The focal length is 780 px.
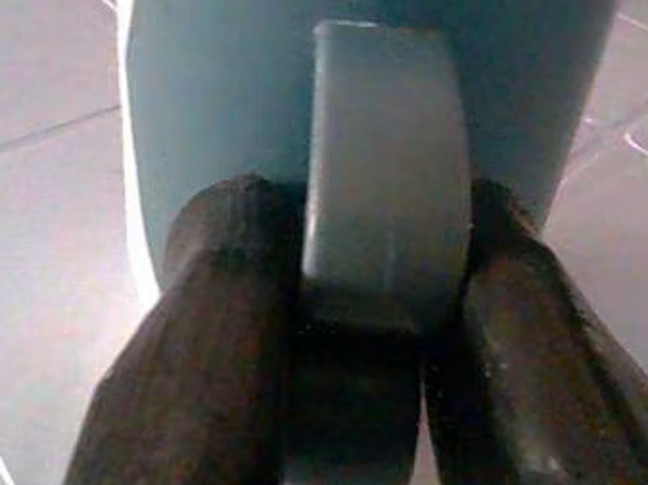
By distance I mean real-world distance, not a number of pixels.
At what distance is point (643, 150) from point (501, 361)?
0.21 metres

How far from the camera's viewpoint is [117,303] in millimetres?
173

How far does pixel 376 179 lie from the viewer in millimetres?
70

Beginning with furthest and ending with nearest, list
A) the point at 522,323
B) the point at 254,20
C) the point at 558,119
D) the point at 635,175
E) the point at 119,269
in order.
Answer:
the point at 635,175 → the point at 119,269 → the point at 558,119 → the point at 254,20 → the point at 522,323

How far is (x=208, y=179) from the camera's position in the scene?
0.10m

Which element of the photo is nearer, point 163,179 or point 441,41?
point 441,41

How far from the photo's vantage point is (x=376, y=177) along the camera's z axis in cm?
7.0

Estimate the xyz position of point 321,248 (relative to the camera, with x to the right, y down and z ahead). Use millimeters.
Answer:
(0, 0, 70)

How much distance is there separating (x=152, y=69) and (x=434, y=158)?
0.05 meters

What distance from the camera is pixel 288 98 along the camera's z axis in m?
0.09

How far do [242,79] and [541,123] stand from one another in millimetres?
43

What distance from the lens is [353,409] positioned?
7.9 centimetres

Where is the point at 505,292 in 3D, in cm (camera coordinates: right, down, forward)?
(1.6, 0.4, 6.9)

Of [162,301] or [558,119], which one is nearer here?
[162,301]

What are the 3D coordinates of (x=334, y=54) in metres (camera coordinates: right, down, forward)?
(0.001, -0.019, 0.079)

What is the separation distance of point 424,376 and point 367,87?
0.097ft

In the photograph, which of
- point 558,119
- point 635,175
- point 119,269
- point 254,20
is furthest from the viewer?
point 635,175

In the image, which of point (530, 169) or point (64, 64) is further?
point (64, 64)

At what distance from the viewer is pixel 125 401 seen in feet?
0.20

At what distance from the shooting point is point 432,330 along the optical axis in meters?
0.07

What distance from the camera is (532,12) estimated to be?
0.09 meters

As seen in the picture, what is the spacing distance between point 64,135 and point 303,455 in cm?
16.5
